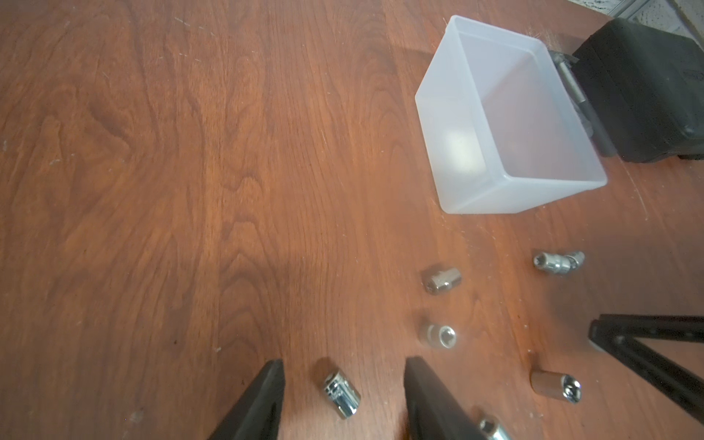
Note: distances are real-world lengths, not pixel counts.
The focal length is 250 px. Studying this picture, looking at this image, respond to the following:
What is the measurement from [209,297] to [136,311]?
1.48 inches

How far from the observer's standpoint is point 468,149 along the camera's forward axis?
182 mm

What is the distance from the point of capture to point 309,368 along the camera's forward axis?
157 millimetres

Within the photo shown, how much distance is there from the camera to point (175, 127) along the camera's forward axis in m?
0.18

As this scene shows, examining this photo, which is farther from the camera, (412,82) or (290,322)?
(412,82)

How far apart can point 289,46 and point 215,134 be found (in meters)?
0.12

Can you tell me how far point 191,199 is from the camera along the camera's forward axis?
16.8 centimetres

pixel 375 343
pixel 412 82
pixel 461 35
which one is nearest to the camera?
pixel 375 343

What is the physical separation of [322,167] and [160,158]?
0.11 m

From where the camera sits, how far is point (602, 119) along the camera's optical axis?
0.37 meters

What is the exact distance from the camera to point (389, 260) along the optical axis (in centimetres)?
19.7

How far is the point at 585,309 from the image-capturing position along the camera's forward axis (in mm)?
242

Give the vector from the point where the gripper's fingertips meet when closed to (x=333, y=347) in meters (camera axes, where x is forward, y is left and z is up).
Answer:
(0.070, 0.009, -0.026)

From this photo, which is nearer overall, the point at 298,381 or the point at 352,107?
the point at 298,381

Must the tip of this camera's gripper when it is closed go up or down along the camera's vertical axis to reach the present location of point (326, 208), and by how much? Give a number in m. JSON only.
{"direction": "up", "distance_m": 0.062}

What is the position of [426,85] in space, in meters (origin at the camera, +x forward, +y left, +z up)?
(0.236, -0.077, 0.124)

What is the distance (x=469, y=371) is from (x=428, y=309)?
5.3cm

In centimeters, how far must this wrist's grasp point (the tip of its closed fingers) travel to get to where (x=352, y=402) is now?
7.0

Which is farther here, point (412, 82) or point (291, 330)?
point (412, 82)

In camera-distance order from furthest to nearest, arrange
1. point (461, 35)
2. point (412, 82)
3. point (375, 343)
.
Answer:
point (412, 82) → point (461, 35) → point (375, 343)

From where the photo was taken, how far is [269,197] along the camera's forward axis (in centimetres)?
18.4

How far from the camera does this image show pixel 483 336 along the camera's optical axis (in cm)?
20.1

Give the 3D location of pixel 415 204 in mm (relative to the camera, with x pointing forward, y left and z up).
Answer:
(221, -61, 17)

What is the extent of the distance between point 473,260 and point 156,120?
0.902ft

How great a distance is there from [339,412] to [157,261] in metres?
0.14

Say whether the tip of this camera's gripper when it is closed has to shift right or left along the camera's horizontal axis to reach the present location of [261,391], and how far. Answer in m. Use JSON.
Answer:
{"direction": "left", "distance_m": 0.026}

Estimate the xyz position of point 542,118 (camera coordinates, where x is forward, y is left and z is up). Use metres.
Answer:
(0.228, -0.181, 0.092)
